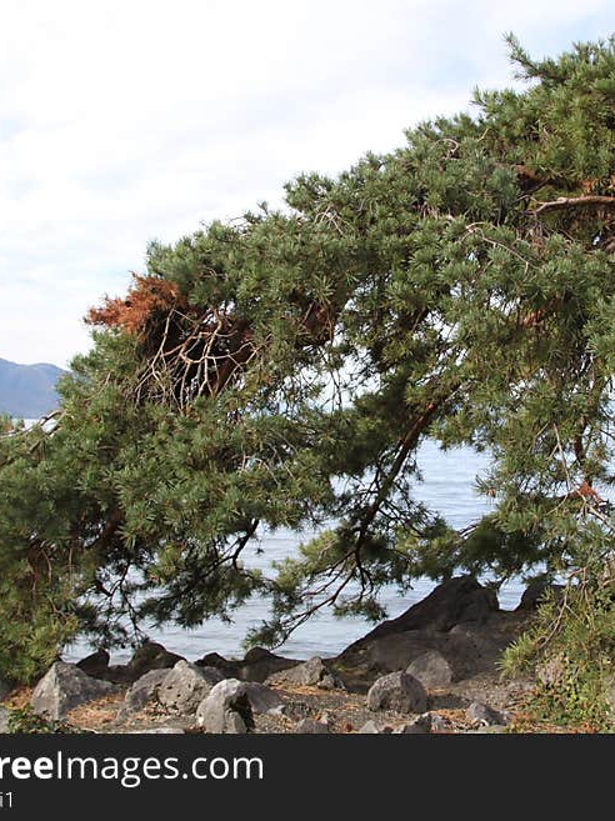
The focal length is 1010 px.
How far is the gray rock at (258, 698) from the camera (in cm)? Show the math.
Edges: (238, 681), (282, 713)
Actual span ≈ 32.7 cm
Apparent span = √((282 - 238)² + (713 - 681)²) = 54 px
Distance = focal length · actual span / apparent span = 1010 · 32.7 / 54 = 611.6 cm
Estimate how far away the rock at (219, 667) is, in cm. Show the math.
Edges: (196, 660), (238, 678)
Actual span ≈ 36.8 cm
Apparent span = √((238 - 196)² + (678 - 660)²) = 46 px
Distance = focal length · actual span / apparent span = 1010 · 36.8 / 46 = 808.0 cm
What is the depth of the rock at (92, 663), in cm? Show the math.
Edges: (105, 650), (87, 675)
Actual span ≈ 24.1 cm
Apparent span = √((105 - 87)² + (675 - 650)²) = 31 px
Distance = focal length · actual span / apparent span = 1010 · 24.1 / 31 = 785.2 cm
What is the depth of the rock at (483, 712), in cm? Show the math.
Edges: (466, 708), (506, 725)
Actual span ≈ 26.8 cm
Apparent span = √((506 - 466)² + (725 - 708)²) = 43 px
Distance = focal length · actual span / apparent span = 1010 · 26.8 / 43 = 629.5 cm
